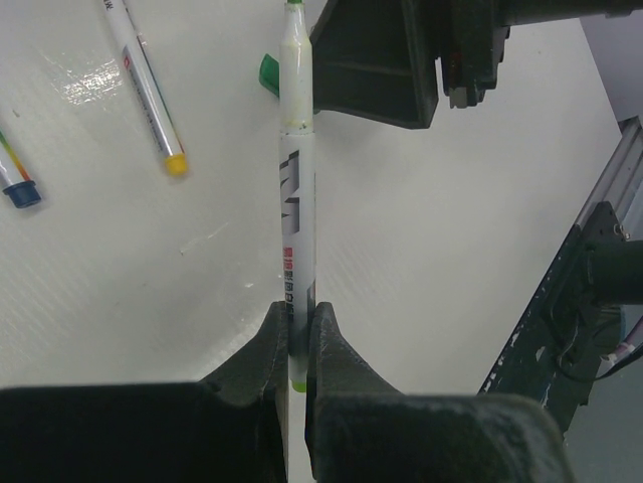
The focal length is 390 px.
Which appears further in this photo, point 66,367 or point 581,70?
point 581,70

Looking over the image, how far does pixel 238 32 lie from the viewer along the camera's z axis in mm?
212

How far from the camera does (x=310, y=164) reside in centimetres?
10.8

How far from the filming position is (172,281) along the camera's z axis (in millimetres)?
180

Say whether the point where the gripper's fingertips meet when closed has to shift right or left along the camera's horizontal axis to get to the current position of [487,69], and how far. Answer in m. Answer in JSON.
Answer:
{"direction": "right", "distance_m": 0.064}

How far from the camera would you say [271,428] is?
0.061m

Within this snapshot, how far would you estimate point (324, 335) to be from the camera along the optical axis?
107mm

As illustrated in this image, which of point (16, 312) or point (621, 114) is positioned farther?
point (621, 114)

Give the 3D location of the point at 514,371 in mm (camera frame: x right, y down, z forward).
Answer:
(158, 106, 324)

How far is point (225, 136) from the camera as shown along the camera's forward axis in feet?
0.663

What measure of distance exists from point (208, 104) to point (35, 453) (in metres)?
0.193

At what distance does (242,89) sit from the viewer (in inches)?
8.27

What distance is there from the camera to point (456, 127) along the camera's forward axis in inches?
12.44

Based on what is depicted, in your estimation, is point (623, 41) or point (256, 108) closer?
point (256, 108)

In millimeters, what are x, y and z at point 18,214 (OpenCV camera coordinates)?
(-119, -12, 150)

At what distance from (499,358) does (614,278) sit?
0.516 ft

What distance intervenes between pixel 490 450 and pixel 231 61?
0.220 m

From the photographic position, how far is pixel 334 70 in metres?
0.174

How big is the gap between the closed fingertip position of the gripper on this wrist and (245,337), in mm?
63

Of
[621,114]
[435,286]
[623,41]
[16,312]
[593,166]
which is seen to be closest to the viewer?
[16,312]

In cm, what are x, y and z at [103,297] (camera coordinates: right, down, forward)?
(-9.4, 2.2, 16.4)

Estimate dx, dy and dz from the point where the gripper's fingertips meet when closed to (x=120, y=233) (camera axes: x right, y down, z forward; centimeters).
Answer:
(-8.2, -3.0, 2.1)

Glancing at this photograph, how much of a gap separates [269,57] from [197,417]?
21.3 centimetres

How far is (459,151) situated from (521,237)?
108 millimetres

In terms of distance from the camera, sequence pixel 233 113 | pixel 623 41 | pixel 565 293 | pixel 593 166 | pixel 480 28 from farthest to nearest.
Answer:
pixel 623 41
pixel 593 166
pixel 565 293
pixel 233 113
pixel 480 28

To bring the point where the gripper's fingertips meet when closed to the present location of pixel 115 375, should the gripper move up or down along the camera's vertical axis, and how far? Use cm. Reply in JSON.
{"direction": "down", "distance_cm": 3.0}

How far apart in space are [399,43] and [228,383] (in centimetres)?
13.8
